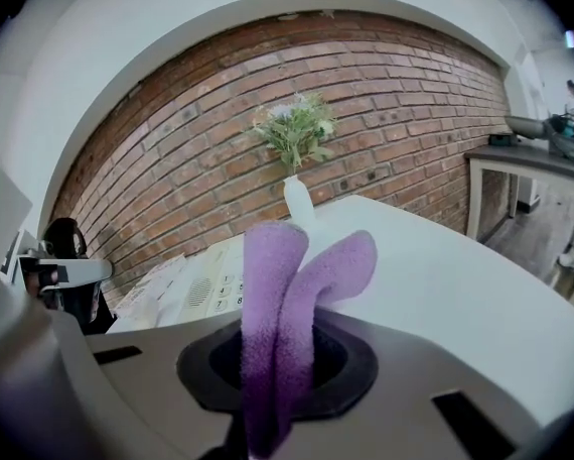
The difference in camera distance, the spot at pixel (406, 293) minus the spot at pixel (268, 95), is -242 millimetres.
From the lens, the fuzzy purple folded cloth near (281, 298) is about 71 millimetres away.
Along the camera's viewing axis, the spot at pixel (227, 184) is 454 millimetres out.
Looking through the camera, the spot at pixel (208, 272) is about 217 millimetres away.
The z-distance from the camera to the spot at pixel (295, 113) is 295 millimetres.
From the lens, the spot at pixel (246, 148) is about 421 millimetres away.
